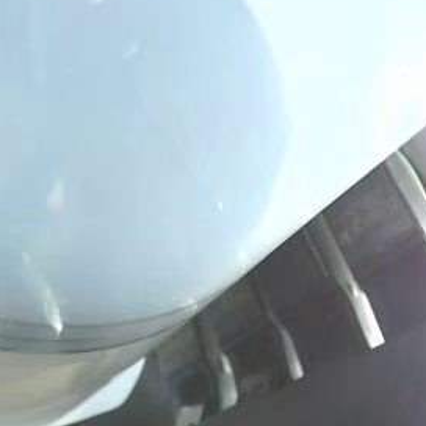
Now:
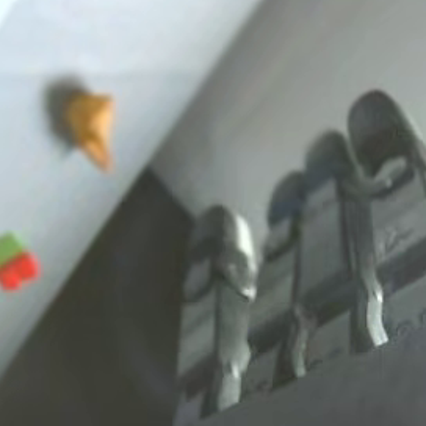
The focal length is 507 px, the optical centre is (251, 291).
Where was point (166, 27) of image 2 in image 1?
out of view
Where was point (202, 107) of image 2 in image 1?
out of view
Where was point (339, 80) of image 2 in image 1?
out of view
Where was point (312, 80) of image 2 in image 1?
out of view
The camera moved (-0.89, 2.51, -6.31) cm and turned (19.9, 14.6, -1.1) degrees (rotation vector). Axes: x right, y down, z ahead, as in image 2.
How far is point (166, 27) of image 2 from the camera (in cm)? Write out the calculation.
Match in image 1: out of view, so can't triangulate
Depth by eye ≈ 31.7 cm
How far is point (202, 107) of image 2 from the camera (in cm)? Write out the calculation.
Match in image 1: out of view, so can't triangulate
Depth by eye ≈ 53.0 cm
